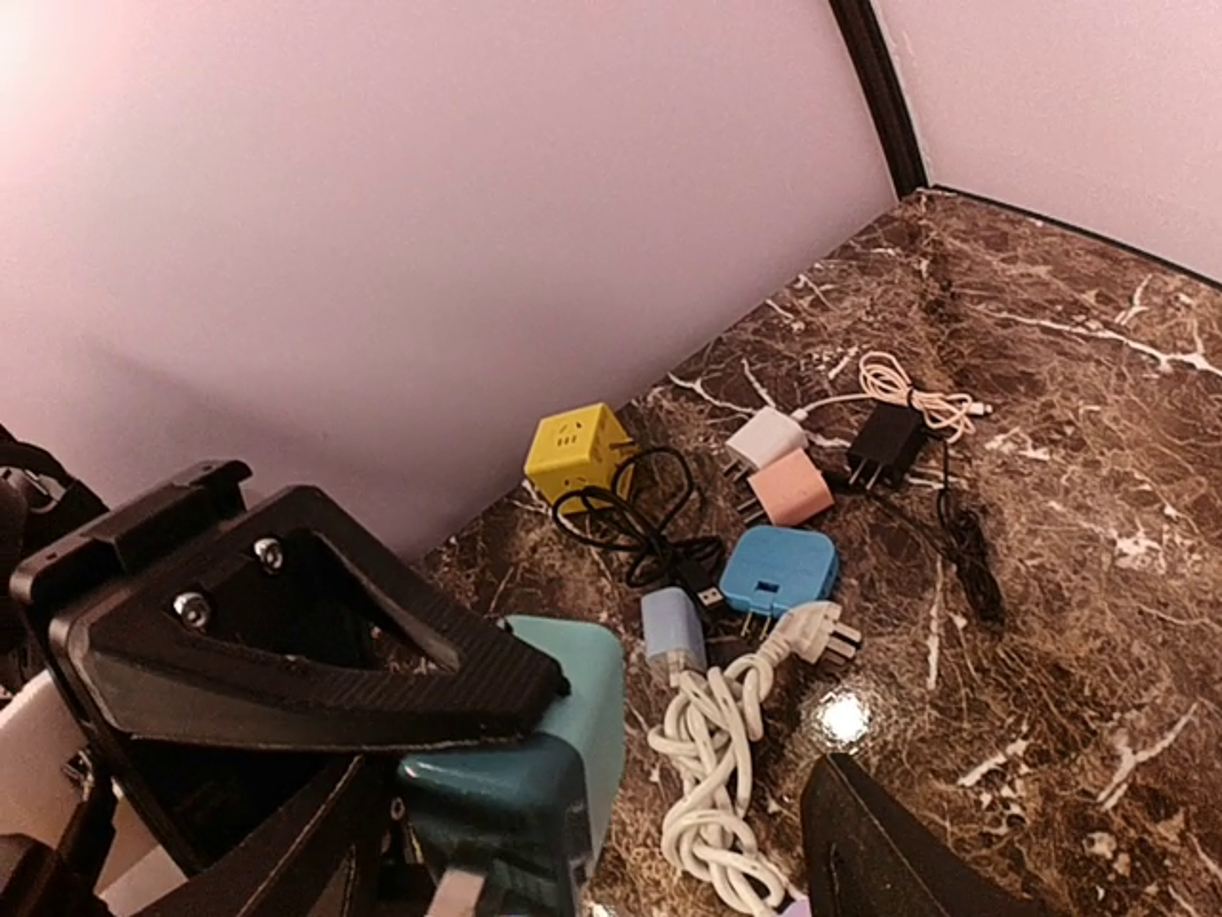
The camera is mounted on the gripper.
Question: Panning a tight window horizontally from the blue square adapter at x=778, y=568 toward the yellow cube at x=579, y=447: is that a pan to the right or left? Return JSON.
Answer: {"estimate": "left"}

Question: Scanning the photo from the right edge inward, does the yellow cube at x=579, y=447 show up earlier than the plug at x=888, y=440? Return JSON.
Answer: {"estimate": "no"}

